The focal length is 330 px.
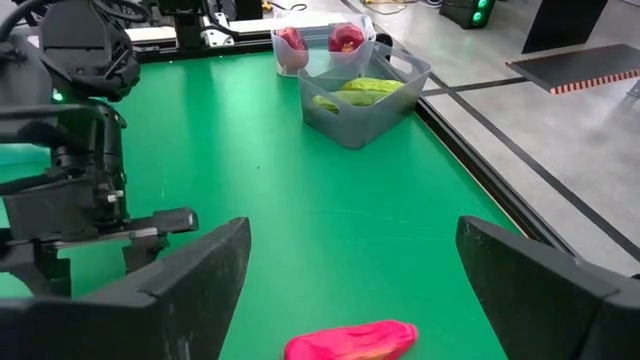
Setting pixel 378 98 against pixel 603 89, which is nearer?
pixel 378 98

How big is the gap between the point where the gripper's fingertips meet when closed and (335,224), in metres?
0.29

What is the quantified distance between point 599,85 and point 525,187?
5.309ft

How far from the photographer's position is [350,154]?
49.0 centimetres

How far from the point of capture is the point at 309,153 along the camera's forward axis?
487 millimetres

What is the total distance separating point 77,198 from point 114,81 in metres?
0.11

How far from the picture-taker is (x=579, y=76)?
2.61 metres

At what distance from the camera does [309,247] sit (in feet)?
1.23

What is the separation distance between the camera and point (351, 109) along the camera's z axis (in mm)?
449

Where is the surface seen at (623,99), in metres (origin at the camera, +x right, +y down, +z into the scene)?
(2.259, -0.596, 2.398)

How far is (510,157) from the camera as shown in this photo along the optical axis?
6.061ft

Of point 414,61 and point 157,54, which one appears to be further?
point 157,54

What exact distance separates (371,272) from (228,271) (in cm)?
29.2

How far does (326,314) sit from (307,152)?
24.3cm

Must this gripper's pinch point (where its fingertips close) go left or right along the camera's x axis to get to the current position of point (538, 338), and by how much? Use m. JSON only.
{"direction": "right", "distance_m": 0.039}

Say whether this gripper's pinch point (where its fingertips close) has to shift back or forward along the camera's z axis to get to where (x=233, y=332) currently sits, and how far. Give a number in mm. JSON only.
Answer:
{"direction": "forward", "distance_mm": 196}

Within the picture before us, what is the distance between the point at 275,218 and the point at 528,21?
153.31 inches

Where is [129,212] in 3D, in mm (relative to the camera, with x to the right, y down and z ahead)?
(-231, 40, 394)

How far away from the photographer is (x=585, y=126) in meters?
2.13

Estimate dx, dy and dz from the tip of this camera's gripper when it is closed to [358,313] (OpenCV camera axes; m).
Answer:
(0.029, 0.115, 0.215)

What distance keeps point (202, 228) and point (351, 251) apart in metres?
0.18

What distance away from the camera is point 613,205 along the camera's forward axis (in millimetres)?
1626

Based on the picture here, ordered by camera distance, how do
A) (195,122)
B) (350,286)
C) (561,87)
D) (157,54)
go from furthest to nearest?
(561,87), (157,54), (195,122), (350,286)

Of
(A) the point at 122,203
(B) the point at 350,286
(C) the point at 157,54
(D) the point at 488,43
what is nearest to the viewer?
(A) the point at 122,203

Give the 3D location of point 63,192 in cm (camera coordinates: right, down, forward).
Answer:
(-19.5, 1.0, 24.6)

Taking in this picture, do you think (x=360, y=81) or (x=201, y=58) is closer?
(x=360, y=81)

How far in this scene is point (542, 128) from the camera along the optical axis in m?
2.08
